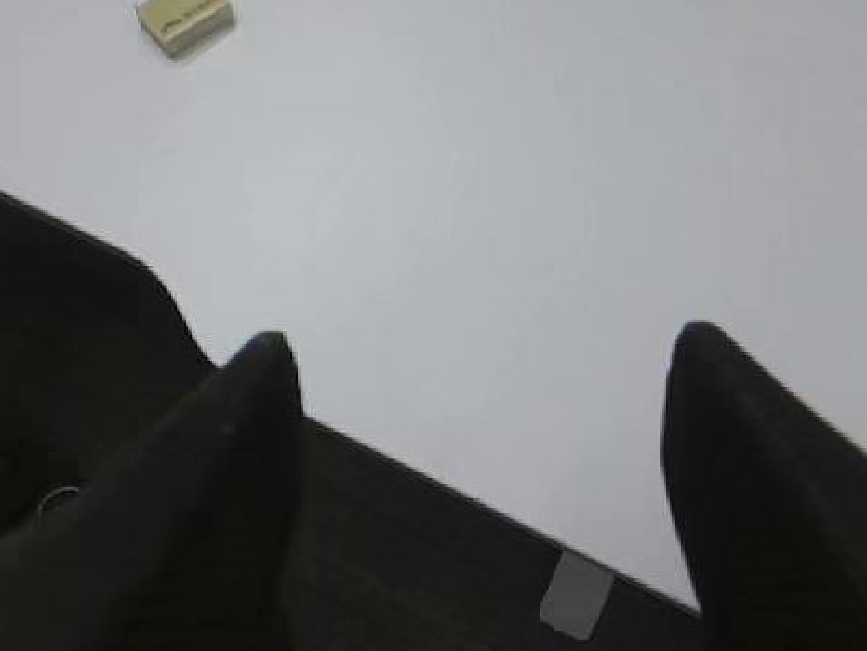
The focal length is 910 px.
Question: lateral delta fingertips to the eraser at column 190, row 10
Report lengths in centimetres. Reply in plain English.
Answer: I need to move sideways to line up with the eraser at column 190, row 10, and the move is 11.4 cm left.

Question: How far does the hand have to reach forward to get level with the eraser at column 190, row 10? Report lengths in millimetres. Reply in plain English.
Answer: Projected onto the approach axis, the distance from the fingertips to the eraser at column 190, row 10 comes to 268 mm.

